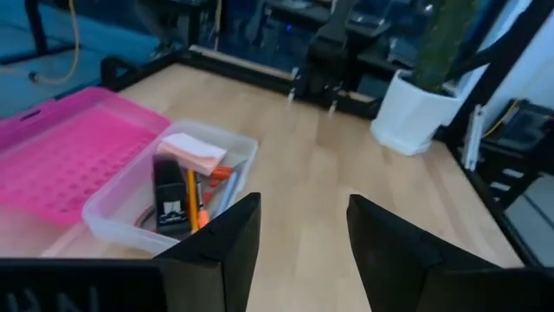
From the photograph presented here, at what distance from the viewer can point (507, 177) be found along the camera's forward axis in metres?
0.772

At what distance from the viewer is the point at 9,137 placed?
349mm

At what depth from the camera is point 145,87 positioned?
1.938 ft

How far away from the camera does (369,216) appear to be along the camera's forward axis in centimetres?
8.2

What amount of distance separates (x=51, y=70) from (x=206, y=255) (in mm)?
3447

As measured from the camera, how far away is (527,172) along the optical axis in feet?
2.453

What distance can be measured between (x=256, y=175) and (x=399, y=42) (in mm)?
1165

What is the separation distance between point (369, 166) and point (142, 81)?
0.516m

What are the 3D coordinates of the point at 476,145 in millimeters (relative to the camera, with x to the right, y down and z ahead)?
(469, -32, 661)

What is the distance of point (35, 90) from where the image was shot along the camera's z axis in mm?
2289

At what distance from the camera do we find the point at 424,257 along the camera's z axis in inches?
2.31

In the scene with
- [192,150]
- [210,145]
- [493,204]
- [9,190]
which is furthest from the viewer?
[493,204]

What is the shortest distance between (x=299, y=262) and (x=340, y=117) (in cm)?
45.6

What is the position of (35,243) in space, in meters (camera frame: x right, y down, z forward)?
(-0.242, 0.084, 0.276)

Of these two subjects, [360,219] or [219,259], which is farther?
[360,219]

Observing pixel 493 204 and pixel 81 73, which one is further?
pixel 81 73

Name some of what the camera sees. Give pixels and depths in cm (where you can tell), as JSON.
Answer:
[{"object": "clear plastic box", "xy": [121, 221]}, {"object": "black oblong stapler", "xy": [171, 198], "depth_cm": 29.4}]

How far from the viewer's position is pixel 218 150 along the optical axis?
0.450 m
